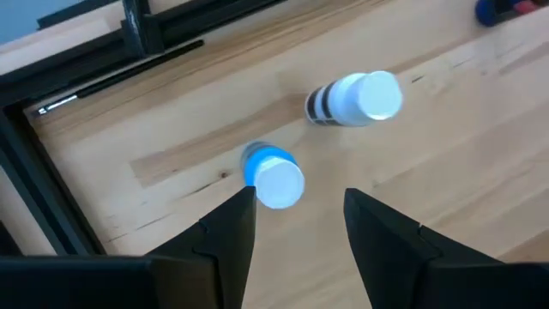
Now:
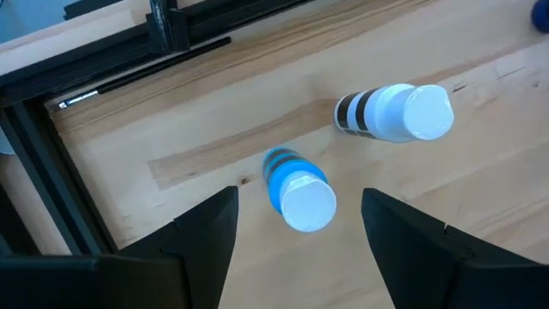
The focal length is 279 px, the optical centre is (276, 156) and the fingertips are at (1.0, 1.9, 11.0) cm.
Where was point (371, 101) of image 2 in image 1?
[333, 91]
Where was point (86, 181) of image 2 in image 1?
[69, 185]
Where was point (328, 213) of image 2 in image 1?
[297, 192]
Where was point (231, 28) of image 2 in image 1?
[203, 31]
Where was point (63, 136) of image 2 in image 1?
[44, 141]
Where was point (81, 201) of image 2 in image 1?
[66, 205]
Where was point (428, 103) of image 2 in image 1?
[379, 86]
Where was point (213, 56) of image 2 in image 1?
[187, 58]
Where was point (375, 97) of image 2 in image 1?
[336, 87]
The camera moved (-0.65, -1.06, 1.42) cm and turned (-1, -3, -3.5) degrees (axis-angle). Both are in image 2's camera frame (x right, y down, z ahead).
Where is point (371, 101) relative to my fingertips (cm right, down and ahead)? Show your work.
In image 1: (333, 91)
Lens distortion: small
Without the rotation = (333, 91) rotated by (1, 3, 3.5) degrees = (353, 89)
Parallax in x = 353 − 371 = -18 px
Pixels from centre = 353 − 276 = 77 px
Depth = (focal length × move right − pixels from centre × move ahead) / parallax = (279 × (-0.65) − 77 × 1.42) / (-18) = (-181.35 − 109.34) / (-18) = -290.69 / (-18) = 16.1 cm
Right of the camera = (x − centre x) × depth / focal length = (371 − 276) × 16.1 / 279 = 5.5 cm
Down from the camera = (y − centre y) × depth / focal length = (101 − 156) × 16.1 / 279 = -3.2 cm
From the fingertips = (right, down, depth) − fingertips = (5.5, -3.2, 16.1) − (1.0, 1.9, 11.0) = (4.5, -5.1, 5.1) cm
Between the fingers? no
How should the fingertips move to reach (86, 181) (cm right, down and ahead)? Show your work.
In image 1: (69, 185)
Lens distortion: small
Without the rotation = (69, 185) rotated by (1, 3, 3.5) degrees = (90, 167)
Parallax in y = 167 − 181 = -14 px
Pixels from centre = 167 − 156 = 11 px
Depth = (focal length × move down − pixels from centre × move ahead) / parallax = (279 × (-1.06) − 11 × 1.42) / (-14) = (-295.74 − 15.62) / (-14) = -311.36 / (-14) = 22.2 cm
Right of the camera ≈ -15.3 cm
Down from the camera ≈ 2.0 cm
From the fingertips = (right, down, depth) − fingertips = (-15.3, 2.0, 22.2) − (1.0, 1.9, 11.0) = (-16.3, 0.1, 11.2) cm
Between the fingers? no
